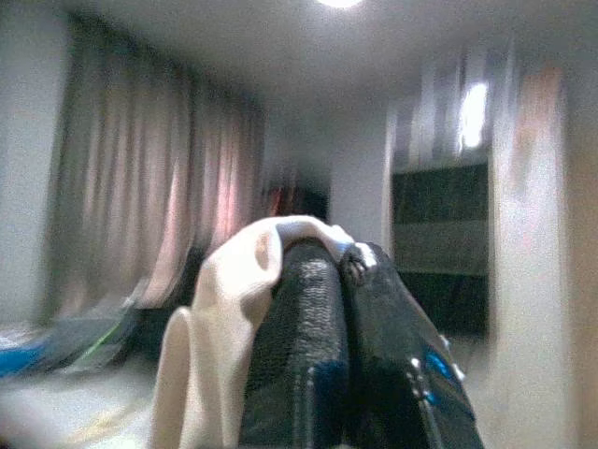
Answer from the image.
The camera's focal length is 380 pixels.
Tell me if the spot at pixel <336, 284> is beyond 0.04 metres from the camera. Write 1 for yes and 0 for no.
1
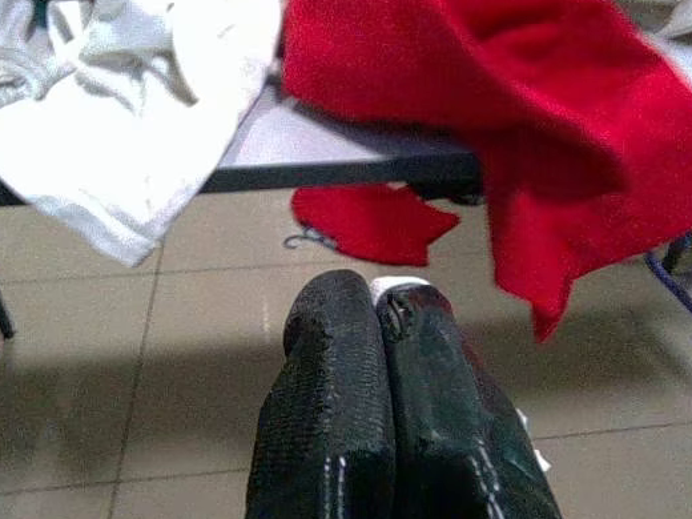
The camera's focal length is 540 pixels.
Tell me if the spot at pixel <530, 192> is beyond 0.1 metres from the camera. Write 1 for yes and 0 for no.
1
